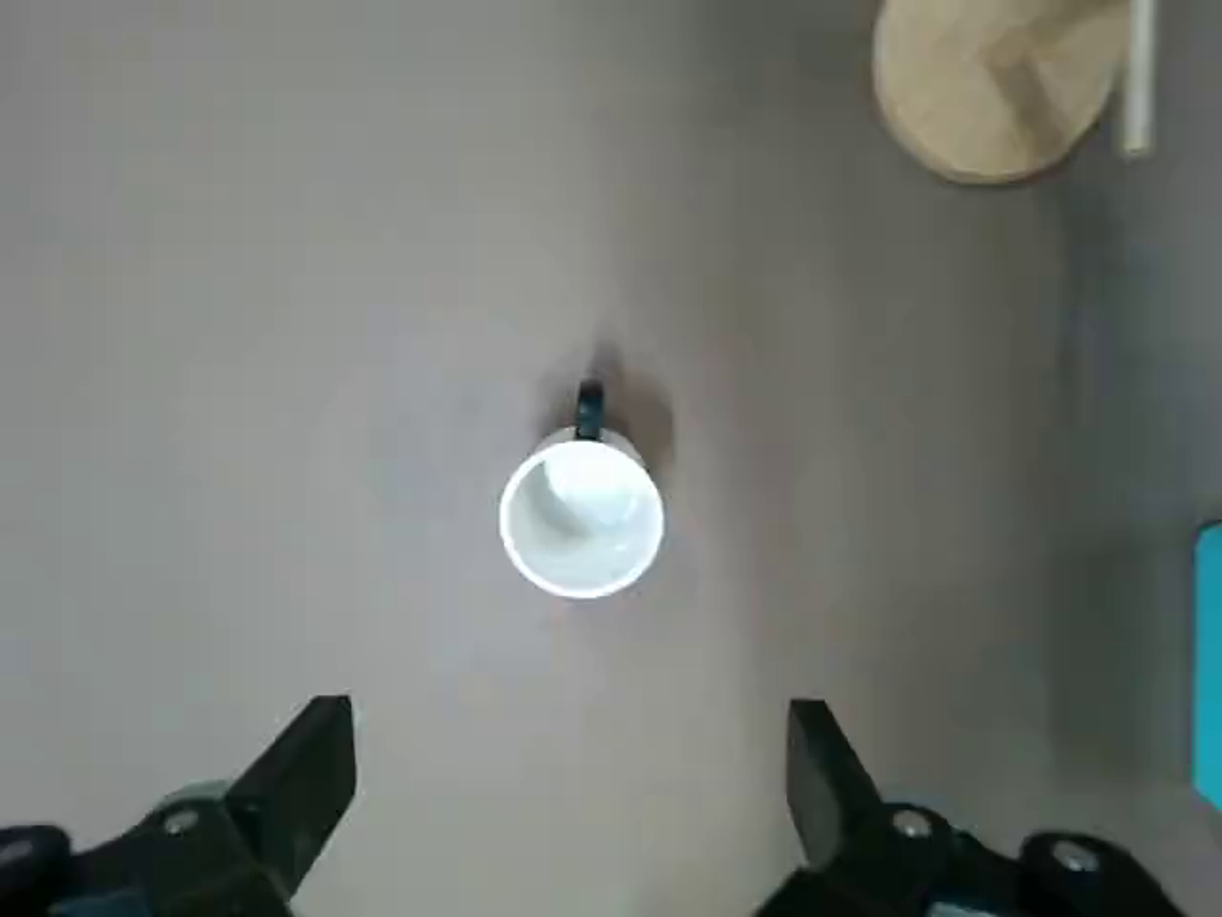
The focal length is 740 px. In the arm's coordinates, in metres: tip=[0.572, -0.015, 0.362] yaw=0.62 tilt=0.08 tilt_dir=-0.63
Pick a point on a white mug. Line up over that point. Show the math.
White mug: at (583, 520)
Where the gripper would land: (598, 439)
Gap right in the picture ≈ -0.012 m
Gap up in the picture ≈ -0.058 m
Picture right, in the arm's axes = (cos(yaw), sin(yaw)) = (cos(0.62), sin(0.62)) = (0.814, 0.581)
Picture up, in the arm's axes = (-sin(yaw), cos(yaw)) = (-0.581, 0.814)
Move = gap right × picture right + gap up × picture up = -0.012 × (0.814, 0.581) + (-0.058) × (-0.581, 0.814) = (0.024, -0.054) m
Goal = tip + move = (0.572, -0.015) + (0.024, -0.054) = (0.596, -0.069) m
Distance to move = √(0.024² + (-0.054)²) = 0.059 m
Lined up to begin with (within 0.02 m)? 0.059 ≥ 0.02, so no
